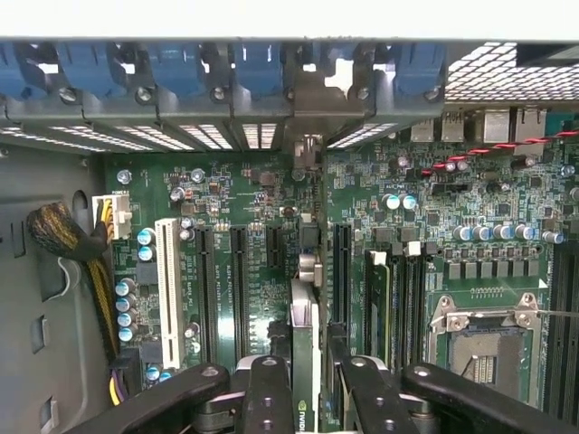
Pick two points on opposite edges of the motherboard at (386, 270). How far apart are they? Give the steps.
True size ≈ 27.5 cm
Edges: (114, 268), (552, 272)
Apparent size = √((552 − 114)² + (272 − 268)²) = 438 px
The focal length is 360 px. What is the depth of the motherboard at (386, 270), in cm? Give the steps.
Distance from the camera = focal length × true size ÷ apparent size = 360 × 27.5 ÷ 438 = 22.6 cm
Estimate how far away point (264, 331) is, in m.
0.22
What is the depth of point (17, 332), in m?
0.14
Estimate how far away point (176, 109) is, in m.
0.10
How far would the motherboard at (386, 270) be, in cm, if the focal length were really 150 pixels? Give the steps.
Distance from the camera = focal length × true size ÷ apparent size = 150 × 27.5 ÷ 438 = 9.4 cm
